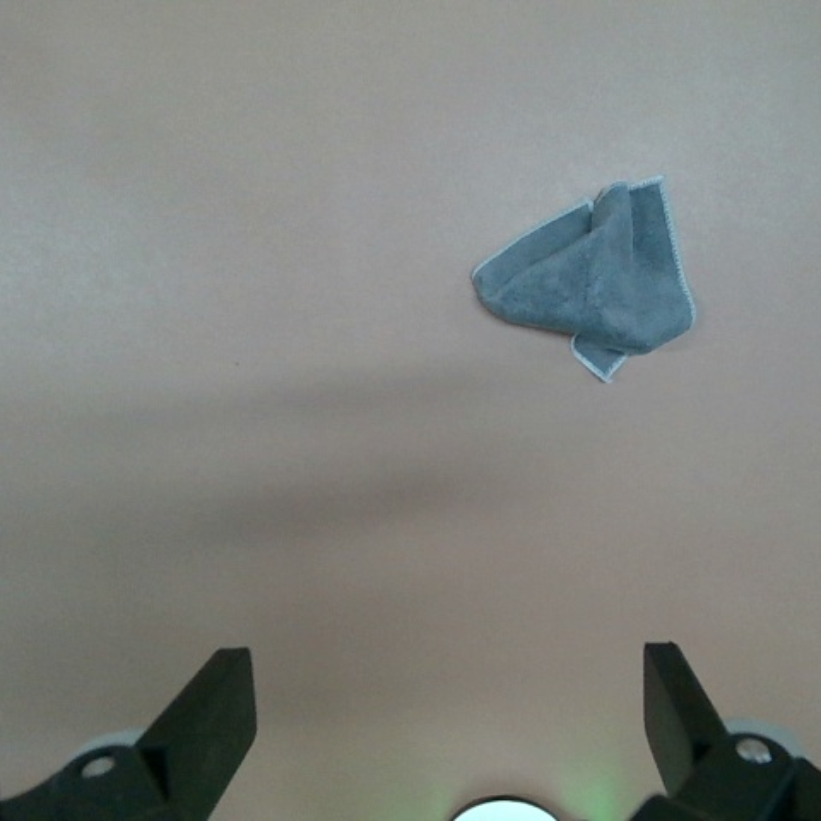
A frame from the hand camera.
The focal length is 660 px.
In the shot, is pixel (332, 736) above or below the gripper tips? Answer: Pixel (332, 736) appears below the gripper tips in the shot.
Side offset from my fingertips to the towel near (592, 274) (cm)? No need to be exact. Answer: 9 cm to the right, more or less.
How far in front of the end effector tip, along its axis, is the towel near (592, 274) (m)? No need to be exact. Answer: It's 0.38 m.
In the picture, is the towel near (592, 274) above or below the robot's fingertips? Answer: In the picture, the towel near (592, 274) is above the robot's fingertips.
